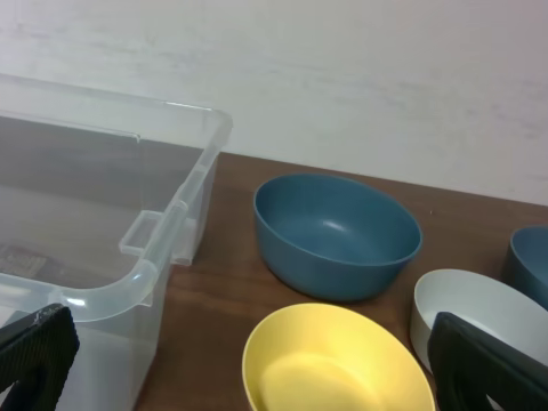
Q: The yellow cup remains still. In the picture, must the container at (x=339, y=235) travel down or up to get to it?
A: down
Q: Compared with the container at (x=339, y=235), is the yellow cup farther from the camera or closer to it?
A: closer
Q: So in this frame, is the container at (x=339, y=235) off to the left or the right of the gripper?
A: right
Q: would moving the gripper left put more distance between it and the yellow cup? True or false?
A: true
